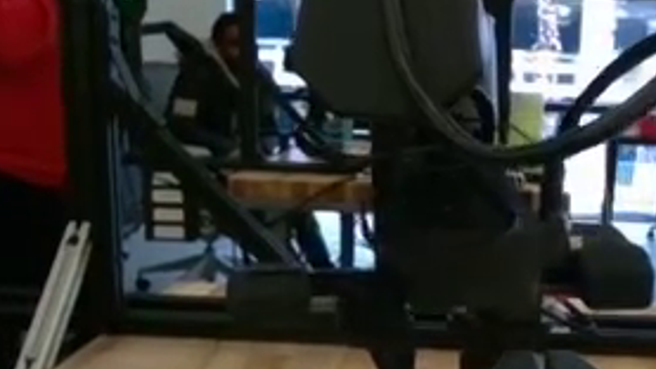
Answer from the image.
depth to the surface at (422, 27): 25.3 cm
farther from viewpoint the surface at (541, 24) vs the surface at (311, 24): the surface at (541, 24)
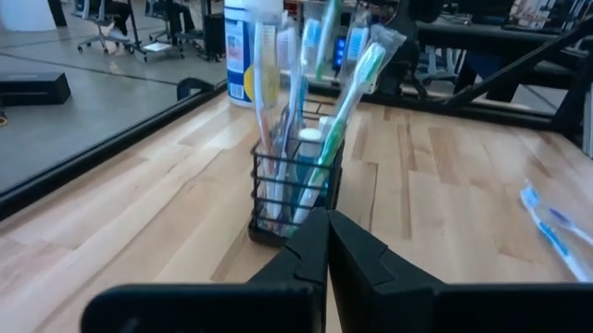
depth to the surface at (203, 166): 41.9 cm
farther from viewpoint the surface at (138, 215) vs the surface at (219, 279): the surface at (138, 215)
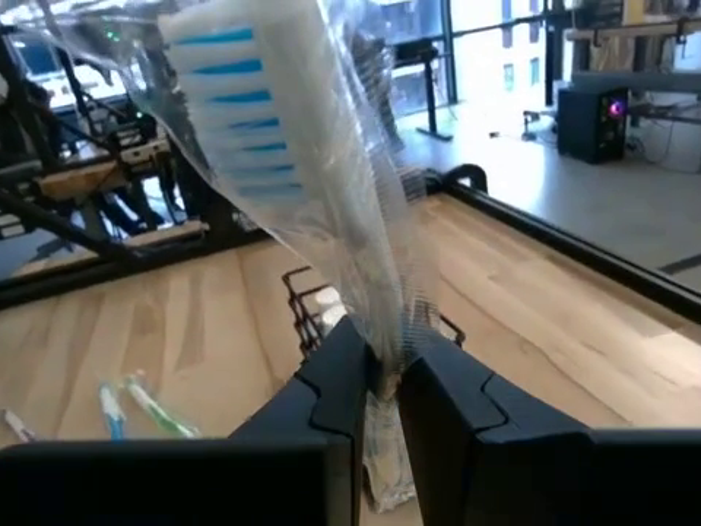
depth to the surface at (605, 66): 340.4 cm
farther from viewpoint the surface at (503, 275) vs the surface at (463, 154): the surface at (463, 154)
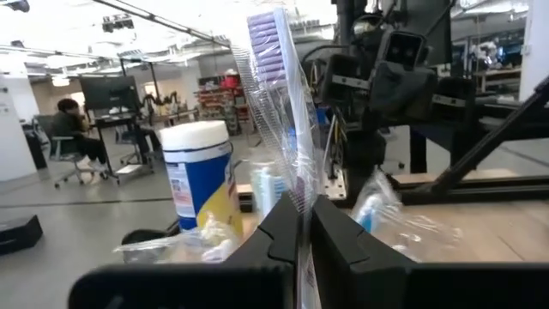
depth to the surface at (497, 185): 55.8 cm
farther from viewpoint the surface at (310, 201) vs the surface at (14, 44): the surface at (14, 44)
